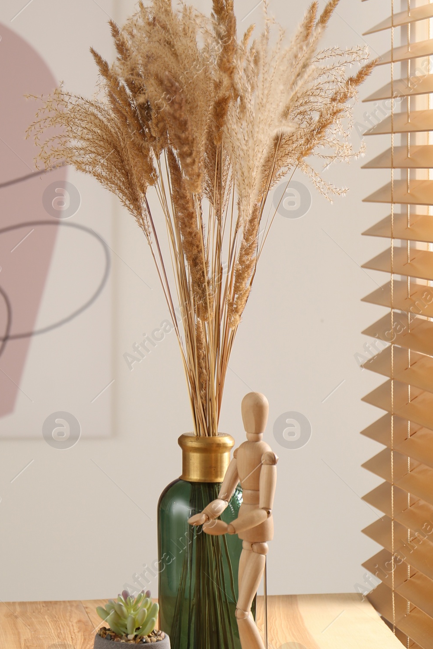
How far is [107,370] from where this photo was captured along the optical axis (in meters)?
2.33

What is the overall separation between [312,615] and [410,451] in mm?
290

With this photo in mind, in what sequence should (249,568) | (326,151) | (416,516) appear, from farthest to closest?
1. (326,151)
2. (416,516)
3. (249,568)

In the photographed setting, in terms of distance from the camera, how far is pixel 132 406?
2.35 m

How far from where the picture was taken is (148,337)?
2347 millimetres

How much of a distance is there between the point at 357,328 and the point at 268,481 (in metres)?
1.41

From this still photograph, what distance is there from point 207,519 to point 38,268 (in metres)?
1.32

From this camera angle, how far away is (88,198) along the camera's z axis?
7.56 ft

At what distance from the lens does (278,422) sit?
95.8 inches

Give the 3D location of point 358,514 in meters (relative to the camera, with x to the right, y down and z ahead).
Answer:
(0.38, 0.51, 2.49)

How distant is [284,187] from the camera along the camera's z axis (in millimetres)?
2475

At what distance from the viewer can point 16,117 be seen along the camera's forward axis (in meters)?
2.25

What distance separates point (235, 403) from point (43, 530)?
23.1 inches

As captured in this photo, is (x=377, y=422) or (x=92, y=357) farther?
(x=92, y=357)

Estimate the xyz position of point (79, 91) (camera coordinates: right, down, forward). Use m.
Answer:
(-0.34, -0.58, 2.27)

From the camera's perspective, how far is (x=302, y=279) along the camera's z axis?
2.42 m

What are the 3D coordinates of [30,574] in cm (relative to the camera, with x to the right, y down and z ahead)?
(-48, 64, 235)

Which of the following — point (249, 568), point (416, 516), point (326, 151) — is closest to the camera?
point (249, 568)

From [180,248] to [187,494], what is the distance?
315 millimetres

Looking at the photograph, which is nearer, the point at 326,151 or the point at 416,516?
the point at 416,516

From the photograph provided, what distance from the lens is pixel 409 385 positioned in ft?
4.52

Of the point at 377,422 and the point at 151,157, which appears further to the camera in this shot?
the point at 377,422

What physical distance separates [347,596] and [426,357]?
0.41m
